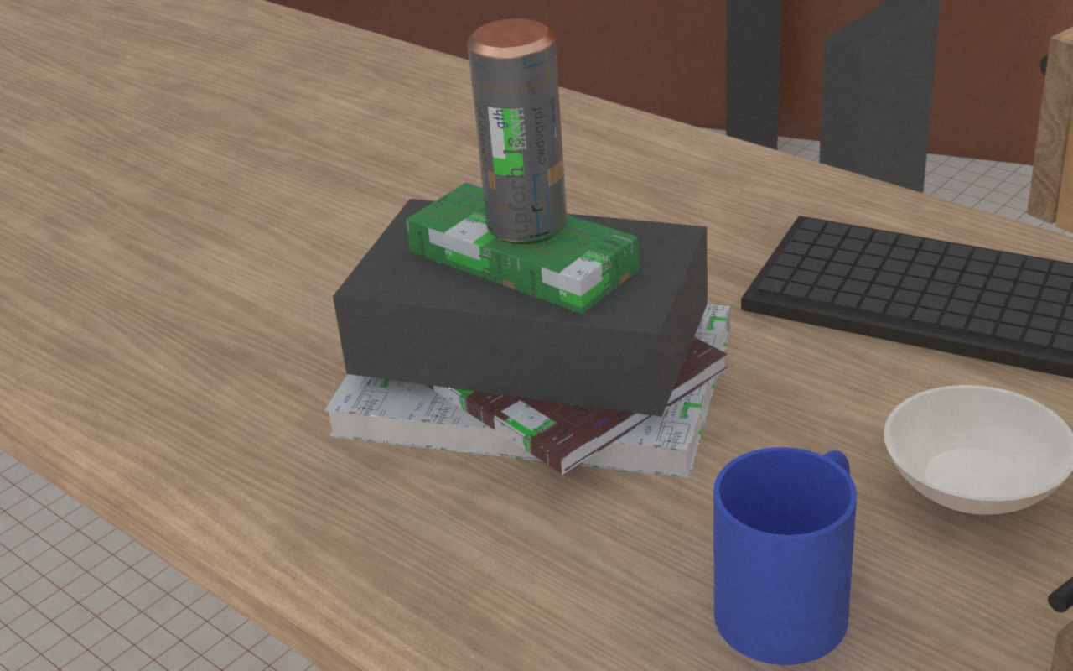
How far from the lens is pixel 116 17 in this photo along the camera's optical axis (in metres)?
1.667

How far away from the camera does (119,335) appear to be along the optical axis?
1.094 metres

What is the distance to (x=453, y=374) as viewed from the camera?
0.937 metres

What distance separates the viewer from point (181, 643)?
6.616 feet

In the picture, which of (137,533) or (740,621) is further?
(137,533)

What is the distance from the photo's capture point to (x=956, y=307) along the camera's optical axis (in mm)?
1013

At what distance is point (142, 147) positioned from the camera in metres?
1.369

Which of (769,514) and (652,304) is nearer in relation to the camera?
(769,514)

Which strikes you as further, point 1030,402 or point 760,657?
point 1030,402

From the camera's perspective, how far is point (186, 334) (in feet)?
3.569

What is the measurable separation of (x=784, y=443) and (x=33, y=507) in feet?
5.534

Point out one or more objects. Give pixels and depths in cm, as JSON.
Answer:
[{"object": "mug", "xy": [778, 574], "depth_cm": 73.5}, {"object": "bowl", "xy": [979, 448], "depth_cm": 90.3}]

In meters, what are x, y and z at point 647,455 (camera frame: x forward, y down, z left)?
(0.906, 0.076, -0.070)

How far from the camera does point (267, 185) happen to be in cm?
128.3

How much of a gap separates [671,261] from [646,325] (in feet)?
0.250

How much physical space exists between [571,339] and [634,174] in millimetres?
393

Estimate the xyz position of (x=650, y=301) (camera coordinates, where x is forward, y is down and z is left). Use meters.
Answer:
(0.898, -0.021, -0.072)

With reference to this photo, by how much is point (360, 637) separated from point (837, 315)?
0.422 meters
